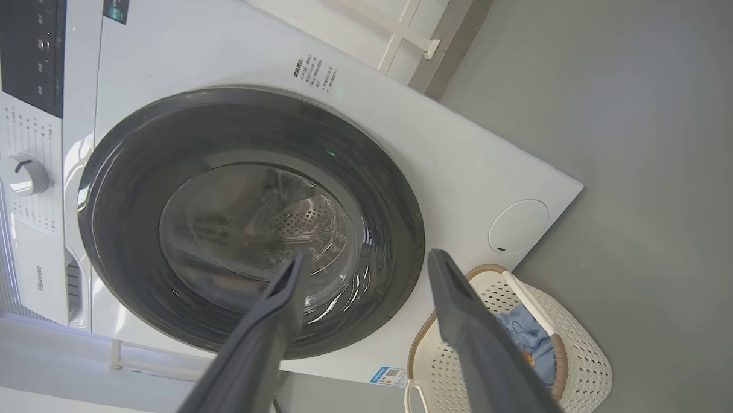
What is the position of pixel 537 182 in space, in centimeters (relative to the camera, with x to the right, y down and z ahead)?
(26.0, -3.7, 45.6)

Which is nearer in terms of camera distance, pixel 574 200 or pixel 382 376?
pixel 574 200

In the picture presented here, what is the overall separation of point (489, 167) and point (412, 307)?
28.3 cm

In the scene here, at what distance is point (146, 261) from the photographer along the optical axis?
16.08 inches

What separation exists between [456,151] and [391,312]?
0.907 feet

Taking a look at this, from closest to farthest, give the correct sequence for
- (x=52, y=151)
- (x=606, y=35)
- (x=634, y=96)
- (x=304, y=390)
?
(x=52, y=151) < (x=634, y=96) < (x=606, y=35) < (x=304, y=390)

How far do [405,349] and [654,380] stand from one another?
1.255ft

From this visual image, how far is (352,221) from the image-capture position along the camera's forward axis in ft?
1.385

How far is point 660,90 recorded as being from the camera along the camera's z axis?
17.27 inches

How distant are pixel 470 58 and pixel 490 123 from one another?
329 mm

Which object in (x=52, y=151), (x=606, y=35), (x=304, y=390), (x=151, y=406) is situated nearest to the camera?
(x=52, y=151)

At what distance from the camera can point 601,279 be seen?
431 mm

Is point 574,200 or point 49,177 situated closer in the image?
point 49,177

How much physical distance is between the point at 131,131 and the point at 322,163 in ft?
0.665

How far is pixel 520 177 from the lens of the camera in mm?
448

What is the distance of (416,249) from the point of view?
0.423 metres

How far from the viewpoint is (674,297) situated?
350mm

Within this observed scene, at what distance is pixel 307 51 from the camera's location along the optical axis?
1.059 feet

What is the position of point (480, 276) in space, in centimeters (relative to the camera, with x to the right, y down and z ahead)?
(18.1, 11.1, 47.5)

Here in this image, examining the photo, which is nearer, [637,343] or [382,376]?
[637,343]

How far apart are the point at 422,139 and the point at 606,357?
1.248 ft

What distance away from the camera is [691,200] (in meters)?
0.364

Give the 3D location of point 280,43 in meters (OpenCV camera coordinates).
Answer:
(-0.092, -0.175, 0.316)
